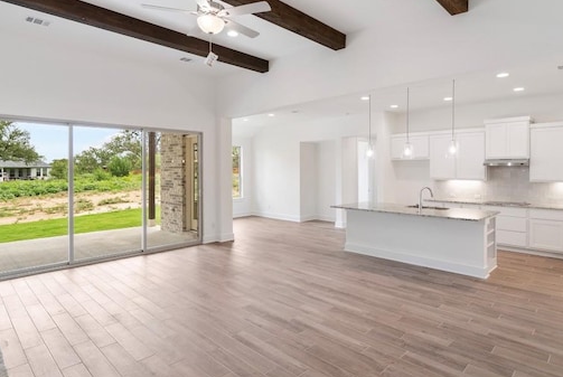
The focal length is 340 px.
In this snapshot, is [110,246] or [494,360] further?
[110,246]

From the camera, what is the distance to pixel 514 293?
405 centimetres

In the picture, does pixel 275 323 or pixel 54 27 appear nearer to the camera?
pixel 275 323

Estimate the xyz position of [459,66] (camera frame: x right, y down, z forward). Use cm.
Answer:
(212, -145, 382)

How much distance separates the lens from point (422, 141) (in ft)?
24.0

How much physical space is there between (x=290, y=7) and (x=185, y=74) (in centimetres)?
350

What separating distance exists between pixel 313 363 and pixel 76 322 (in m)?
2.50

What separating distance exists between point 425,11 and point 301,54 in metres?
2.16

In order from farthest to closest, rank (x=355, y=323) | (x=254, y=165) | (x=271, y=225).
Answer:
(x=254, y=165)
(x=271, y=225)
(x=355, y=323)

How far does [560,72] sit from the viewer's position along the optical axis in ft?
14.5

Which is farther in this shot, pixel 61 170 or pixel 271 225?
pixel 271 225

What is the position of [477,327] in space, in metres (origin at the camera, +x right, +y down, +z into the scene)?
(1.92, 1.35, 3.22)

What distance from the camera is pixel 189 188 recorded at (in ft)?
24.0

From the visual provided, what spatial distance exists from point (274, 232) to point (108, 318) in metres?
5.02

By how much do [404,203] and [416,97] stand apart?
2831mm

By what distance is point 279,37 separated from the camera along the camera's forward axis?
499 cm

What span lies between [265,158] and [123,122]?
5476 millimetres

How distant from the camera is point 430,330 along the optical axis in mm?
3186

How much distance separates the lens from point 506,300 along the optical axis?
385 centimetres

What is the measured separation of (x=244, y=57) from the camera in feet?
19.0

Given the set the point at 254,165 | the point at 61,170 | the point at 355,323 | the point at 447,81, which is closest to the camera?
the point at 355,323

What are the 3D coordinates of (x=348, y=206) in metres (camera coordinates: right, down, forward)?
(1.22, 0.31, 5.99)

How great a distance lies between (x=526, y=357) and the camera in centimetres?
269
